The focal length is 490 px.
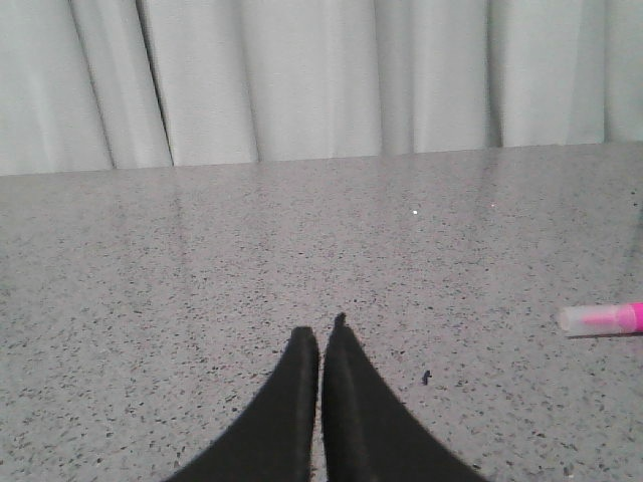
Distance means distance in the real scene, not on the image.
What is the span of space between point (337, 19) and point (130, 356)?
42.7cm

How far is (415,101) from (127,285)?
16.45 inches

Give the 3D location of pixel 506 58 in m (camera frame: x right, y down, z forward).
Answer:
(0.226, -0.199, 0.612)

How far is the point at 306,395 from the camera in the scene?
0.083 m

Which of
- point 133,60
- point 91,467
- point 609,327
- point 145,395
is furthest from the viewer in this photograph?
point 133,60

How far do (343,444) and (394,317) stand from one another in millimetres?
226

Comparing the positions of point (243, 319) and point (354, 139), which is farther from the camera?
point (354, 139)

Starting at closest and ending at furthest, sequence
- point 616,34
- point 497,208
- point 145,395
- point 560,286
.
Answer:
point 145,395
point 560,286
point 497,208
point 616,34

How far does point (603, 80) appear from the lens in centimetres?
62.3

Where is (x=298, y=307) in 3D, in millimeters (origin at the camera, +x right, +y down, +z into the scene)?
(-15, 54, 310)

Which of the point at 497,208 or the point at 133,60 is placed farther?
the point at 133,60

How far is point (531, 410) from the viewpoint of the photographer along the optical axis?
0.224 meters

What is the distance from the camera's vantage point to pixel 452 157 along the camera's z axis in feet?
2.001

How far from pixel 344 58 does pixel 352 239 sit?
0.267m

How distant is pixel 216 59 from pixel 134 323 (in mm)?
368

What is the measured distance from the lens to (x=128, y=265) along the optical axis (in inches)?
14.95

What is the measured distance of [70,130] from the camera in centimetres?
60.0

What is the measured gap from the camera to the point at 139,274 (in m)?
0.365

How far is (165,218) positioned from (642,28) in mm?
616

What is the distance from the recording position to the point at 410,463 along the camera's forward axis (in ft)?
0.212

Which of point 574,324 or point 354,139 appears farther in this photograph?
point 354,139

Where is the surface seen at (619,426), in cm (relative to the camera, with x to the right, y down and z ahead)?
(12.6, 8.7, 21.2)

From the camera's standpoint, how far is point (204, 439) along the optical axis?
21.8cm
